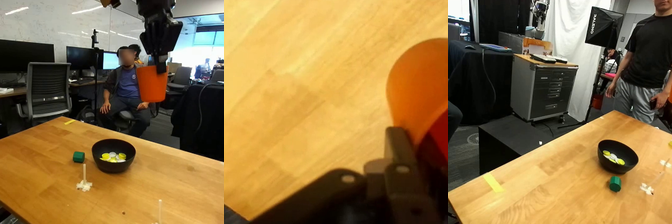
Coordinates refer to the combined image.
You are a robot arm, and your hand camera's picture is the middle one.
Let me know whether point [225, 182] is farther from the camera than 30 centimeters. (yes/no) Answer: yes
